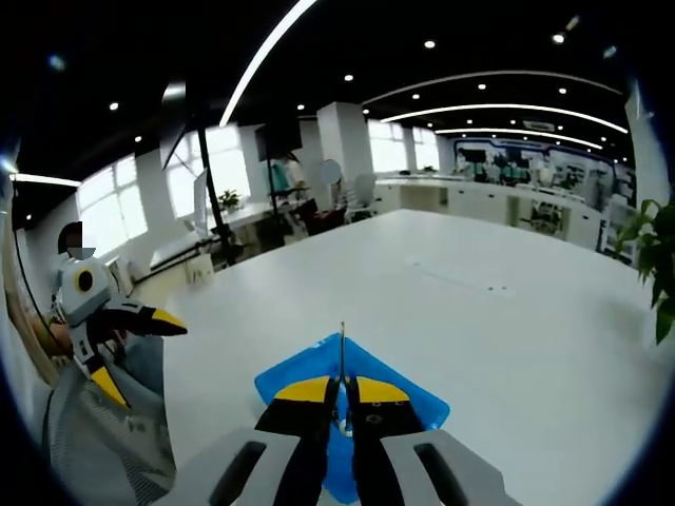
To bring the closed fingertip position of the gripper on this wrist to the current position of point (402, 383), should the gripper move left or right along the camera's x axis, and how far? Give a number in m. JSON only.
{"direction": "right", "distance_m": 0.056}

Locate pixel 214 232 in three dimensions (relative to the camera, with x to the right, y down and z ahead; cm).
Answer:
(-53.1, -15.8, 82.4)

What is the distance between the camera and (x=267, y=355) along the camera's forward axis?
313mm

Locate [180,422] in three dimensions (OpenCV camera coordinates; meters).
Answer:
(-0.216, 0.206, 0.188)

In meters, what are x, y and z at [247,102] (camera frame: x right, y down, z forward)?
(-1.633, -2.938, 2.832)

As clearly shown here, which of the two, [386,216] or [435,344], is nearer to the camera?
[435,344]

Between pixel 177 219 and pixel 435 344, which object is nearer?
pixel 435 344

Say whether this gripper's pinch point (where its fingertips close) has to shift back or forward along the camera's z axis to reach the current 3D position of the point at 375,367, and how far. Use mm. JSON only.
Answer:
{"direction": "forward", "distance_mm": 93}

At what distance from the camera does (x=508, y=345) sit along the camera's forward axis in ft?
0.805

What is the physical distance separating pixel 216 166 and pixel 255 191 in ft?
3.155

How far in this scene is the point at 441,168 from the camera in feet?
18.817

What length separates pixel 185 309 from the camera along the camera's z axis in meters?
0.467

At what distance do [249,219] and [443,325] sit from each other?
2087 mm

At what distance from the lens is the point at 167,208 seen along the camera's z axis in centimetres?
300.1

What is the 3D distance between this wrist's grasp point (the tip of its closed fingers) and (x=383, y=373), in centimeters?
10.5

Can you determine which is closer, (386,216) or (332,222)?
(386,216)

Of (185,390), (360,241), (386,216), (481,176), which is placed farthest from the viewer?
(481,176)

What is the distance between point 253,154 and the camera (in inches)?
146.10

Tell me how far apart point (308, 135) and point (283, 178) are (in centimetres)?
315.5

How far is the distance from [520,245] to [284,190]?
1764mm

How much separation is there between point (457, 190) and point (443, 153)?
4714mm

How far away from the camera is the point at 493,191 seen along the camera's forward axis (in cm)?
191.3

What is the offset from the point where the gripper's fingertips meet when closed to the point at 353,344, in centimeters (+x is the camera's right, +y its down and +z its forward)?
(1.1, 2.3, 11.9)

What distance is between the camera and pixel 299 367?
0.789ft

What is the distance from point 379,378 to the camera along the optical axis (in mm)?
217

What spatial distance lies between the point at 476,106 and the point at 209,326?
5.410m

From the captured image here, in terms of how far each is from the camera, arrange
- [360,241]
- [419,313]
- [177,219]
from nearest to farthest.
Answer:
[419,313], [360,241], [177,219]
